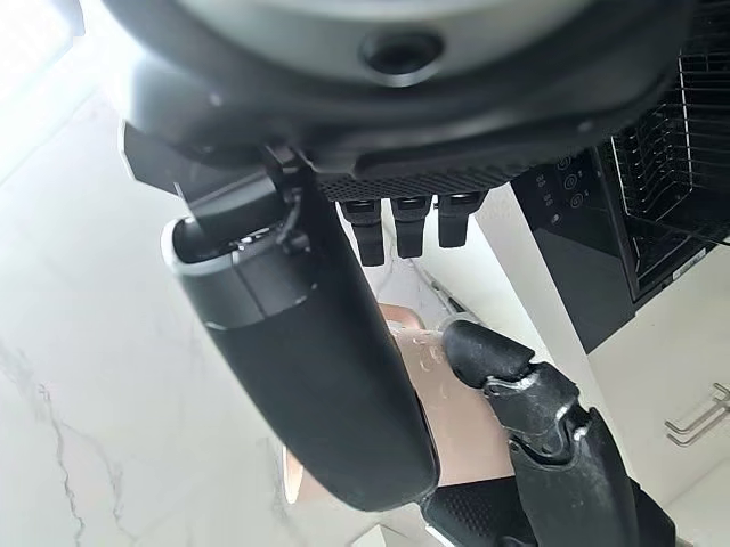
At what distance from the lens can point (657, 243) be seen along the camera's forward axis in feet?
1.536

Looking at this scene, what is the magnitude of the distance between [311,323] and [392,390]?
0.107 ft

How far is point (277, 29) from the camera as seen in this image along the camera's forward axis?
0.041 m

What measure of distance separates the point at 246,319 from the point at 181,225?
23 millimetres

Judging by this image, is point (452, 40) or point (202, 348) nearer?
point (452, 40)

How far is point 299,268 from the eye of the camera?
2.63 inches

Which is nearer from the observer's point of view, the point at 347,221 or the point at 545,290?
the point at 347,221

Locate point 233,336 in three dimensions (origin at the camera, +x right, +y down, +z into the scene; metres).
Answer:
(-0.027, 0.010, 0.070)

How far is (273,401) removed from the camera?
0.079m

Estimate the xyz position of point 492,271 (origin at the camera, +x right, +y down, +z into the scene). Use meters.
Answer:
(0.141, -0.017, 0.378)

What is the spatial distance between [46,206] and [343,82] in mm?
856

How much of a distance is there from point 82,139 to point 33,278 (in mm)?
292

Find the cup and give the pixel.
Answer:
(462,438)

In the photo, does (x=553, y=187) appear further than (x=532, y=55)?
Yes

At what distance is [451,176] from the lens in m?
0.081

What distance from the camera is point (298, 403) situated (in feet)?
0.261

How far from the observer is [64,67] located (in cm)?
58.2

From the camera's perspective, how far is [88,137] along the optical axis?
62.6 centimetres
